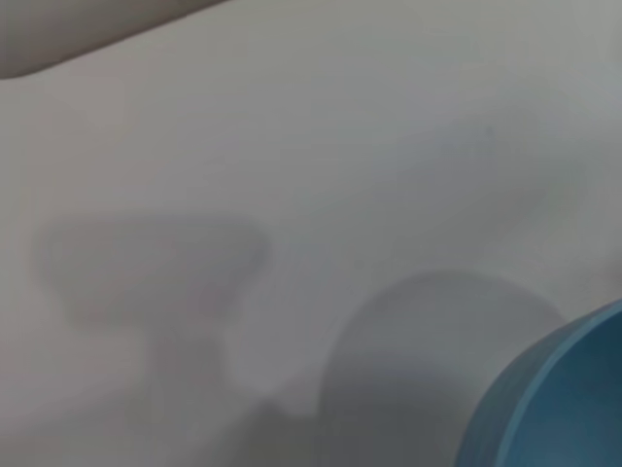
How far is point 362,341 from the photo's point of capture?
265 millimetres

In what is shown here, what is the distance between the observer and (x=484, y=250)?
0.961ft

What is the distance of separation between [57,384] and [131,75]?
154 mm

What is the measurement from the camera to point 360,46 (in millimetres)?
333

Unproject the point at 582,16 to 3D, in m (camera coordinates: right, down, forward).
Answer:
(0.173, -0.137, 0.372)

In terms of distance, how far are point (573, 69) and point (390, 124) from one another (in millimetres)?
125

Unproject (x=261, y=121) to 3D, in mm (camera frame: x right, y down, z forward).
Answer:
(-22, -59, 303)

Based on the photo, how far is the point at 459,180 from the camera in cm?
30.7

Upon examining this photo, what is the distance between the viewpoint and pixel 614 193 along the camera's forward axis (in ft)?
1.049

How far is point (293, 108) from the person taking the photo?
309mm

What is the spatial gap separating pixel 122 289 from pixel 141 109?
94mm

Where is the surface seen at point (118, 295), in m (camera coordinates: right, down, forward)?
(-0.080, 0.025, 0.255)

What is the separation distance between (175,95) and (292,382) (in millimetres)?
154

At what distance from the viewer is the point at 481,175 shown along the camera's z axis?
1.019ft

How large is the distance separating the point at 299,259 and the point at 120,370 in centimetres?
9.1

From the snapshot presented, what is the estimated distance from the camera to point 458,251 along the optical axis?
290 millimetres

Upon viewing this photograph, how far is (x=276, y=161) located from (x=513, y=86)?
0.486ft

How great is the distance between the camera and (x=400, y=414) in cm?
25.4
